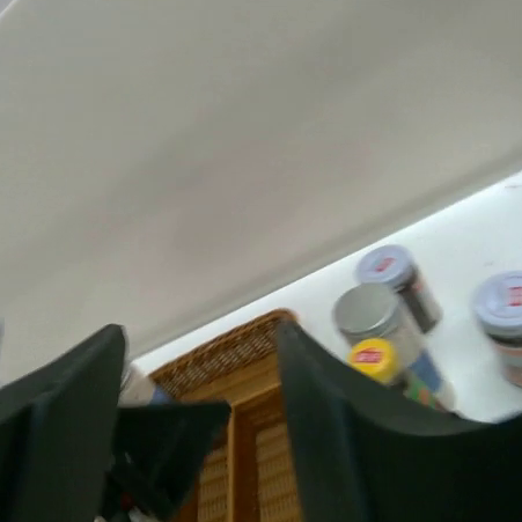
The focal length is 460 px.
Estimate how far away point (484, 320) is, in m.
0.38
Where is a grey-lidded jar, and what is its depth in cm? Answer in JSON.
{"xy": [389, 264], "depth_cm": 49.0}
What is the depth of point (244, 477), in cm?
48.6
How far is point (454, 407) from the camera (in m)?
0.44
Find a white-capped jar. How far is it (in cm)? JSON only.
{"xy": [517, 309], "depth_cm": 36.4}
